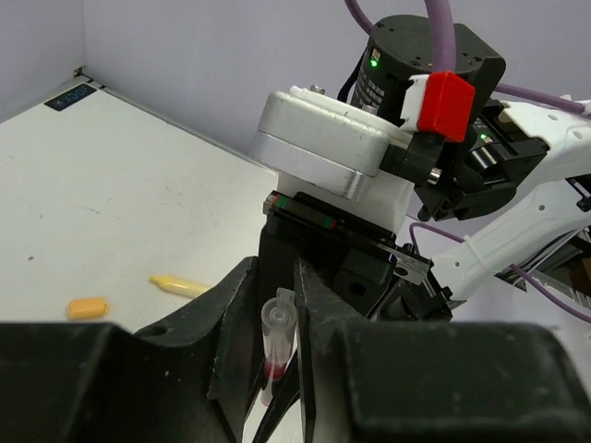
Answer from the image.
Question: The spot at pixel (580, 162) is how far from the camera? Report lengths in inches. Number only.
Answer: 11.5

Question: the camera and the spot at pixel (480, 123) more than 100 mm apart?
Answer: yes

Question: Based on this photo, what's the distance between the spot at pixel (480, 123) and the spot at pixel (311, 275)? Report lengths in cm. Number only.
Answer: 21.1

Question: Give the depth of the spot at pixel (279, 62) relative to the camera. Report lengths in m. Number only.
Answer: 0.672

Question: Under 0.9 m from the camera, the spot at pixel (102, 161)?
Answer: yes

